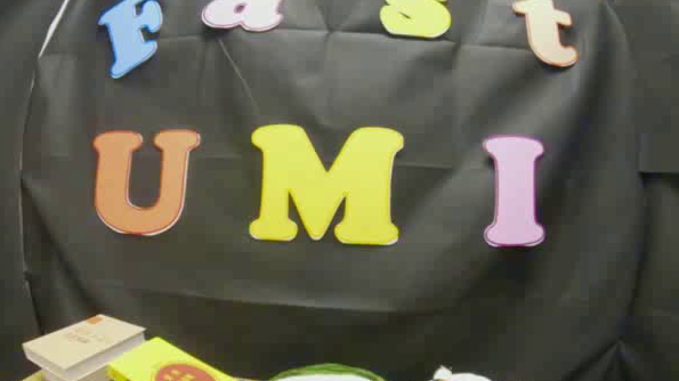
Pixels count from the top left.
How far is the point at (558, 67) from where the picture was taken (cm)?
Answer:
88.4
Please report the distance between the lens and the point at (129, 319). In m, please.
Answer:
0.824
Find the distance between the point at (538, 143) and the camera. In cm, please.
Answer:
84.9
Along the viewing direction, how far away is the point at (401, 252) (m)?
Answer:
0.842
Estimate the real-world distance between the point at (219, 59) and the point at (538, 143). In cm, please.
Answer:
87.1
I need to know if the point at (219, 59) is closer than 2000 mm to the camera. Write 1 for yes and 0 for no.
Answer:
1
